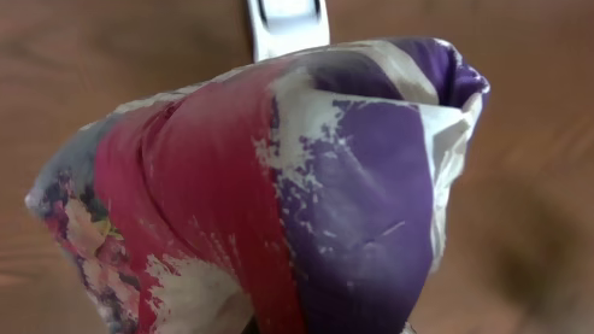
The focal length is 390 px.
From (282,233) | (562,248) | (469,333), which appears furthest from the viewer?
(562,248)

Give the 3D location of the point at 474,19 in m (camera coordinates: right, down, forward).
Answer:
(0.257, -0.214, 0.551)

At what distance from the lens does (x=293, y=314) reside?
63mm

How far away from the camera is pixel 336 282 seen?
6.2 cm

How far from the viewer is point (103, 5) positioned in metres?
0.454

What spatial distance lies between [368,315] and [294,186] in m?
0.024

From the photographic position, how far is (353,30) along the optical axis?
1.671 feet

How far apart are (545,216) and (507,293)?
0.120 m

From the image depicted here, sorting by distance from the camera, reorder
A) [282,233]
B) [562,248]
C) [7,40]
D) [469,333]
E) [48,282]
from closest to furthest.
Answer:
[282,233] → [48,282] → [7,40] → [469,333] → [562,248]

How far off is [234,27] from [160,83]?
11.5 cm

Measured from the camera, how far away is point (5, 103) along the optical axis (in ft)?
1.366

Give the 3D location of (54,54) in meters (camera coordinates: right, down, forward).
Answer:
(-0.267, -0.124, 0.434)

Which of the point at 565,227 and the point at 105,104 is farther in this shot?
the point at 565,227

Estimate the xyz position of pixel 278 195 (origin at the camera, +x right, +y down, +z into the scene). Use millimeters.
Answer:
(-3, 4, 61)

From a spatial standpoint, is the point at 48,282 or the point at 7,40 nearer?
the point at 48,282

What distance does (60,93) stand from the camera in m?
0.428

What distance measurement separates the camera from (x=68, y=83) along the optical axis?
1.414 feet

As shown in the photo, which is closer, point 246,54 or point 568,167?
point 246,54

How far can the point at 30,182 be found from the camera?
40.8cm

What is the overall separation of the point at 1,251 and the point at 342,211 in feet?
1.475

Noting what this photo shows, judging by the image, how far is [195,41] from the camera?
46.9 cm

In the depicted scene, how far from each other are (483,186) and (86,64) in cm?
50.7

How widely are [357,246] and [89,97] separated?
17.69 inches
